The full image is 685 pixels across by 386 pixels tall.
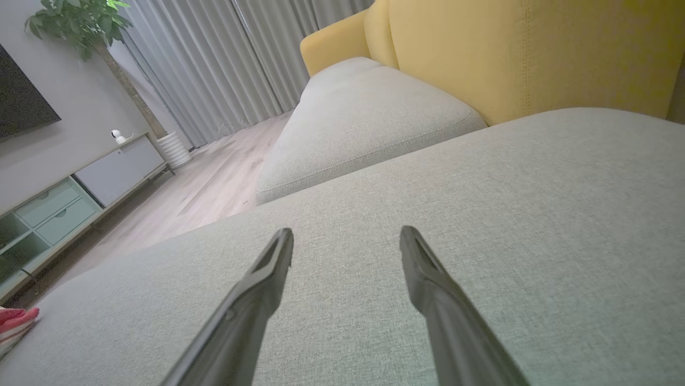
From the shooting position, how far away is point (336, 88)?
1.135 m

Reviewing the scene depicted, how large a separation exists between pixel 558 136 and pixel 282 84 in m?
3.615

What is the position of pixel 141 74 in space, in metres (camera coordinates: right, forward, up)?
(-2.497, 3.166, 1.731)

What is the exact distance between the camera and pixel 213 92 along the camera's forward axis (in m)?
3.412

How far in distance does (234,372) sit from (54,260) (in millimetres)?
2740

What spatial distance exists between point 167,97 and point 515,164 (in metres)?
4.281

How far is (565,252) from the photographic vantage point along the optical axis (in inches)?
6.97

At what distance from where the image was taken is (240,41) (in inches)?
122.30

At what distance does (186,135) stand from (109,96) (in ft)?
3.436

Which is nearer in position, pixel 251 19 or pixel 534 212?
pixel 534 212

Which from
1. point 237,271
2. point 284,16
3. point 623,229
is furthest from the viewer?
point 284,16

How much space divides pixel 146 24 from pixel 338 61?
2448 millimetres

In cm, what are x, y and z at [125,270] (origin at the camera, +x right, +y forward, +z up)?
(-35.0, 41.6, -9.0)

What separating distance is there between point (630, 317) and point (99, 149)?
11.314ft

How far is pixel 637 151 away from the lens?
0.233 meters

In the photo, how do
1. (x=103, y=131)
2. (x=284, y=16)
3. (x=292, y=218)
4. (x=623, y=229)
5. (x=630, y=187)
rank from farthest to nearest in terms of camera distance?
(x=284, y=16) → (x=103, y=131) → (x=292, y=218) → (x=630, y=187) → (x=623, y=229)

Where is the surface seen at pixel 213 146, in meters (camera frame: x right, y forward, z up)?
(-1.629, 3.313, 0.859)

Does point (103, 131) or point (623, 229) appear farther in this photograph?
point (103, 131)

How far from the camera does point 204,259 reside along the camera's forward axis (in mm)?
334

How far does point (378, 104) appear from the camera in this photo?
2.348 feet

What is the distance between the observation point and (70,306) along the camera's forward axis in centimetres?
38.2

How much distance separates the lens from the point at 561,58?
41.0 centimetres

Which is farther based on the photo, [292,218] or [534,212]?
[292,218]
